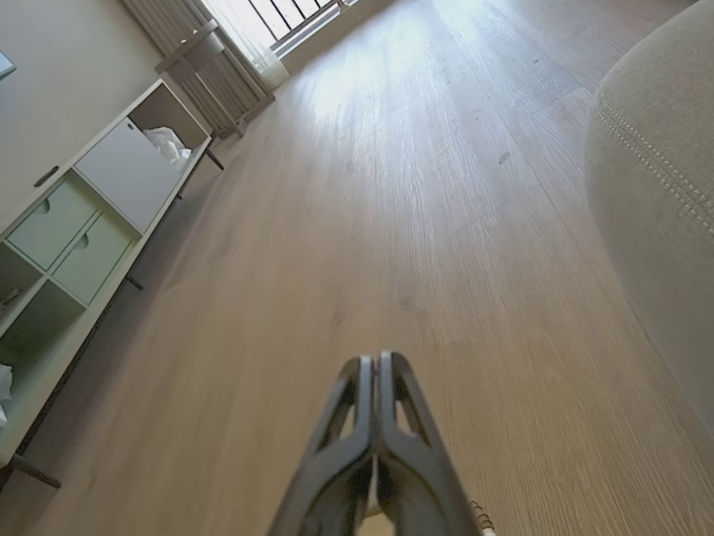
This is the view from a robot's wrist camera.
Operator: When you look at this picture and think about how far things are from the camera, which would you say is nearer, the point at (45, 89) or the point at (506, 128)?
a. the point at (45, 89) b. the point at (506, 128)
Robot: b
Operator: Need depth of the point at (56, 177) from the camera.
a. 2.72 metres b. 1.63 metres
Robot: b
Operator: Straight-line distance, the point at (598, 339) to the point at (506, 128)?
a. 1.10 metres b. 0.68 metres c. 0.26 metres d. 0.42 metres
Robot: b
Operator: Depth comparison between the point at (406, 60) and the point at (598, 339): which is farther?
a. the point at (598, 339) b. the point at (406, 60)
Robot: b
